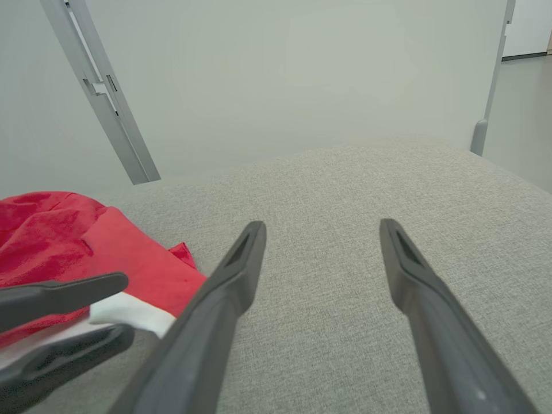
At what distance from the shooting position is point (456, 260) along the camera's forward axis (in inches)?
8.98

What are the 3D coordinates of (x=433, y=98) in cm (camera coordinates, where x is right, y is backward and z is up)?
(44.3, -75.3, 31.0)

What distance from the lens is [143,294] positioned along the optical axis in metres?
0.189

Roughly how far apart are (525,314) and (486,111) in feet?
2.801

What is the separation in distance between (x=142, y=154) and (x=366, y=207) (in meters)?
0.635

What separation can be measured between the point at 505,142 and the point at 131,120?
1.933 metres

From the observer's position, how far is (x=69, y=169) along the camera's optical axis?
749 mm

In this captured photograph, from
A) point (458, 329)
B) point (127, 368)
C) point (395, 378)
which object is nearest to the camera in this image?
point (458, 329)

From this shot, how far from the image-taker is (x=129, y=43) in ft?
2.038

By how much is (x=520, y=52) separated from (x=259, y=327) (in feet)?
14.217

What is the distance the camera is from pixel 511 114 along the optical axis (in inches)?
72.86

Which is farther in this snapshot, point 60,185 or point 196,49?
point 60,185

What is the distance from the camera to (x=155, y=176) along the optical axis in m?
0.785

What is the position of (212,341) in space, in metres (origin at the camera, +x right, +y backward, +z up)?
(-0.015, -0.067, -0.031)

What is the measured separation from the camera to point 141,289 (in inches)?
7.53

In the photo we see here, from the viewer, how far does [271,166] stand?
0.446 m

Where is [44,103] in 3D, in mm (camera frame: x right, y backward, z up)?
(-508, -664, 227)

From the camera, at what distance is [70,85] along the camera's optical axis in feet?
2.133

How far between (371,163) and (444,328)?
14.14 inches

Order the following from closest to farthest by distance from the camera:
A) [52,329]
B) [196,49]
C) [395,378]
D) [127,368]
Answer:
[395,378], [127,368], [52,329], [196,49]

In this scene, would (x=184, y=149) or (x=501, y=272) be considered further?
(x=184, y=149)

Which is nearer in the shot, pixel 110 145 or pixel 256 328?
pixel 256 328

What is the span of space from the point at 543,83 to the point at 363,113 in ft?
9.091
